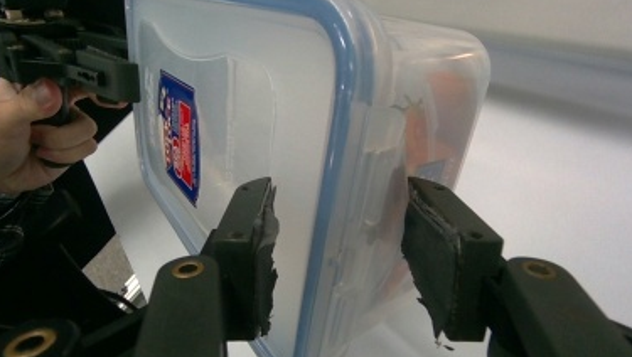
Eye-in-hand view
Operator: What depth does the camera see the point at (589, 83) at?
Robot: Approximately 21.1 cm
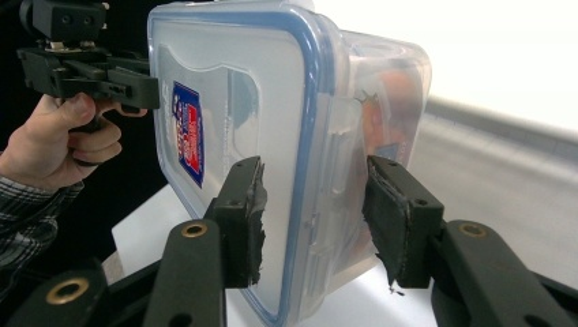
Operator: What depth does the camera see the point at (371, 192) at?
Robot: Approximately 9.4 cm
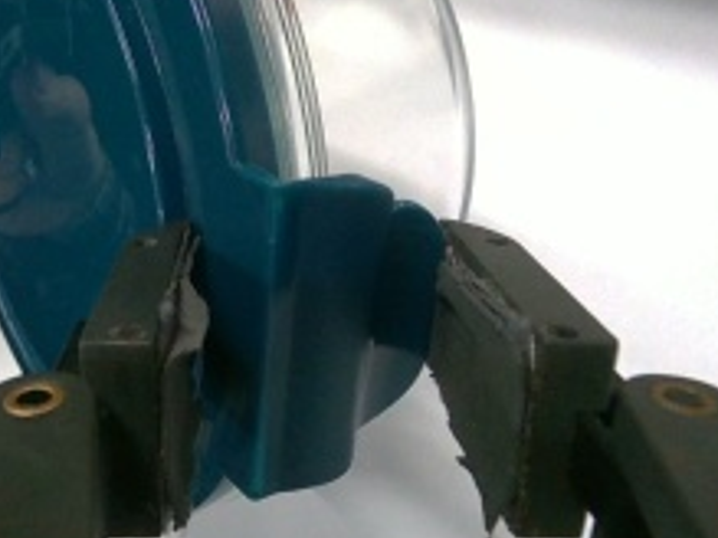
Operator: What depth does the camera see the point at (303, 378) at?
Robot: Approximately 9.1 cm
